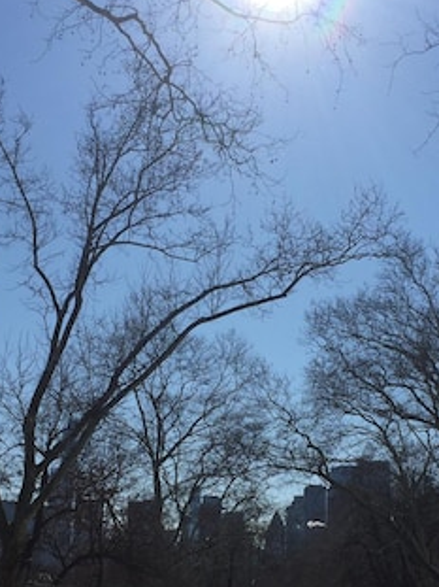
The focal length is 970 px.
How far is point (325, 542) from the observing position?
74141mm

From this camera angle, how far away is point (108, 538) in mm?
42729

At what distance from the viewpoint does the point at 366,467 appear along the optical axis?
43.0 meters

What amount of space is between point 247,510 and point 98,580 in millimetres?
17220

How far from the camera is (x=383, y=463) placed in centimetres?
4347

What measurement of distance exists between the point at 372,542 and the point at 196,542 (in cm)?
1125

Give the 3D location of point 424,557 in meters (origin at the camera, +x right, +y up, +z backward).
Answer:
(8.78, -11.27, -40.25)

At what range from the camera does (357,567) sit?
208 ft

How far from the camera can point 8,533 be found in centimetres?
2166

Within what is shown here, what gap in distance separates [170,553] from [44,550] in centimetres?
678

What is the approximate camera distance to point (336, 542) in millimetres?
64623

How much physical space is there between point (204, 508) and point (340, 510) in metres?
9.59

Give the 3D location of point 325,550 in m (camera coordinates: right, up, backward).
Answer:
(8.06, -19.57, -72.32)

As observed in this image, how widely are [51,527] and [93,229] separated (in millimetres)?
19839

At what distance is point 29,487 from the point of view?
21.7 meters

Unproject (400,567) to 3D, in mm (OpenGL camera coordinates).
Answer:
(11556, -17445, -60184)

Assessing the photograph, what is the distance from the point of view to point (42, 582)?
36066mm

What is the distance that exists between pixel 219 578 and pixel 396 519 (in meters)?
35.4
